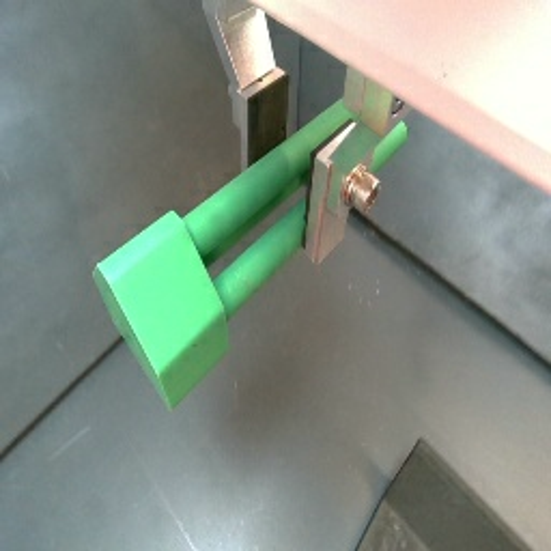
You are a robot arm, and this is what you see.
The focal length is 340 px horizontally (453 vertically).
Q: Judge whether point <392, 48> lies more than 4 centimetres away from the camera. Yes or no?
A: yes
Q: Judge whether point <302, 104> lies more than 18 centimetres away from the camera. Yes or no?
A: yes
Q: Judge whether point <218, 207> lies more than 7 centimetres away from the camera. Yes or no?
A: yes
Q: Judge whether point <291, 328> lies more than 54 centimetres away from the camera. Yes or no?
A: no
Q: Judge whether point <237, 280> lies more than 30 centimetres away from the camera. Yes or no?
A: no
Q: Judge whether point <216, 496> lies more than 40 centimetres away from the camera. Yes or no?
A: no
